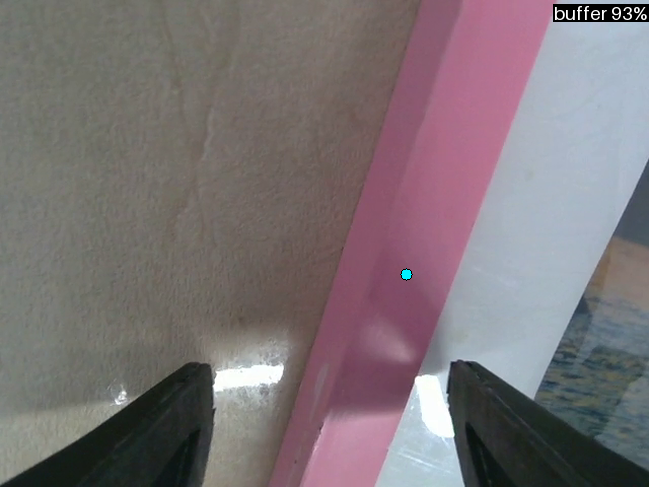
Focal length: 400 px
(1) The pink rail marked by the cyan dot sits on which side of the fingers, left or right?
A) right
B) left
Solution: A
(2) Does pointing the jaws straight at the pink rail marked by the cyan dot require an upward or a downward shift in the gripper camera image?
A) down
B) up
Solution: B
